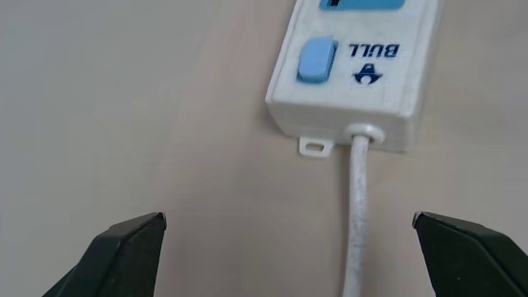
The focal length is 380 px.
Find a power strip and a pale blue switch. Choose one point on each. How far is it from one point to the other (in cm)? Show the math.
Power strip: at (348, 79), depth ~ 14.3 cm
Pale blue switch: at (318, 52), depth ~ 14.8 cm
Offset across the image ~ 1.6 cm
Depth offset = 14.8 - 14.3 = 0.5 cm
Straight-line distance = sqrt(offset across the image**2 + depth offset**2) = sqrt(1.6**2 + 0.5**2) = 1.7 cm
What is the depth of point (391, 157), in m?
0.164
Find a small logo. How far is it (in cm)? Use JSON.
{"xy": [367, 71], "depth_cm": 14.1}
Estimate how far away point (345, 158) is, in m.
0.171
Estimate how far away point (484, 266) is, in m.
0.073
